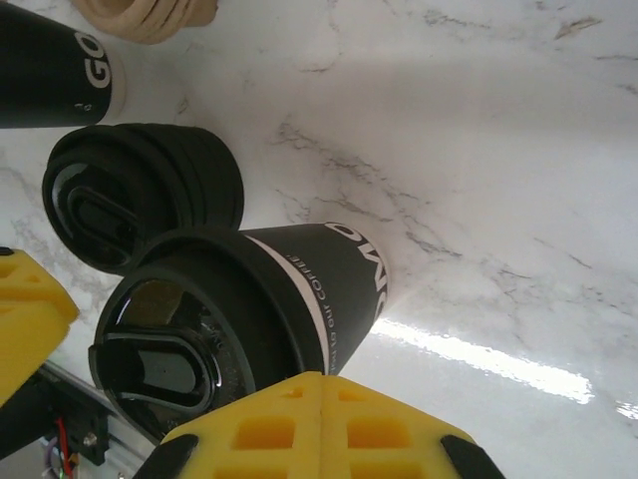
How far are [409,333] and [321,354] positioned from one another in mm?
107

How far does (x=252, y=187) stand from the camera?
0.820 ft

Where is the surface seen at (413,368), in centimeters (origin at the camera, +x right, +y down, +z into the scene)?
(5.3, 7.0, 21.8)

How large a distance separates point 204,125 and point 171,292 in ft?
0.554

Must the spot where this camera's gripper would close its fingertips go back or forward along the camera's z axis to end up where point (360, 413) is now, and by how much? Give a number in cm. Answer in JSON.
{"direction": "back", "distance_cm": 2.2}

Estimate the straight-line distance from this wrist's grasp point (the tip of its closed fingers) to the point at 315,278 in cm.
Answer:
4.8

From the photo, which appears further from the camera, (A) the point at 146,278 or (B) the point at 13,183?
(B) the point at 13,183

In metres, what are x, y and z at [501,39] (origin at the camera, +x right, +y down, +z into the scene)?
(0.080, -0.088, 0.169)

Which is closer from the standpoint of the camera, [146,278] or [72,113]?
[146,278]

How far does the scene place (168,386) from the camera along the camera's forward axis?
0.129 m

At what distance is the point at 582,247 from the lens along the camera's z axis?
16.9 centimetres

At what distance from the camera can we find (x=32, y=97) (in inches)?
9.32

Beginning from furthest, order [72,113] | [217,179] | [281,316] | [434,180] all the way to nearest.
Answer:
[72,113] > [217,179] > [434,180] > [281,316]

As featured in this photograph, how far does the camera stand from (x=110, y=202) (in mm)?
200

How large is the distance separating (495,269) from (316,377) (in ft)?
0.436

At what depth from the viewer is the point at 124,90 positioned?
0.289 m

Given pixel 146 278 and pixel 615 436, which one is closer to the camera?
pixel 146 278

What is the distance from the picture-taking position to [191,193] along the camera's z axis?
0.699ft

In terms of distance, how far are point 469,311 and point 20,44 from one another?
0.291 meters

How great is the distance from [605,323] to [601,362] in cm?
1.8

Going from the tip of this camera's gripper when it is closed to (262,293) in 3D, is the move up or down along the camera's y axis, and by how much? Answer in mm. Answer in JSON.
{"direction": "up", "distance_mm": 21}

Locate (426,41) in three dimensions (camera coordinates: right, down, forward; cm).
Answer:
(5.1, -9.5, 18.4)

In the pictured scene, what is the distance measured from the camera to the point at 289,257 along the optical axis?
132 millimetres

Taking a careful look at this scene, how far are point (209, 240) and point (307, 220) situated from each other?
11.5 centimetres

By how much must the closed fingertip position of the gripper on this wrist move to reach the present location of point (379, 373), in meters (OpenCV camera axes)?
(0.035, 0.041, 0.136)

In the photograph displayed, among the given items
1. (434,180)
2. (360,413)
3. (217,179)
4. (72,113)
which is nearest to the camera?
(360,413)

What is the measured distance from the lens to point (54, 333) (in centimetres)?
13.3
